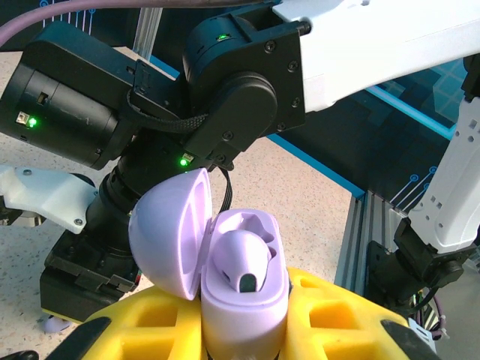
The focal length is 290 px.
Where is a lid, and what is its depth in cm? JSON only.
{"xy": [170, 217], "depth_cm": 6.3}
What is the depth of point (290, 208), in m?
0.540
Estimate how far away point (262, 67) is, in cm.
15.0
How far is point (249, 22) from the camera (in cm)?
16.8
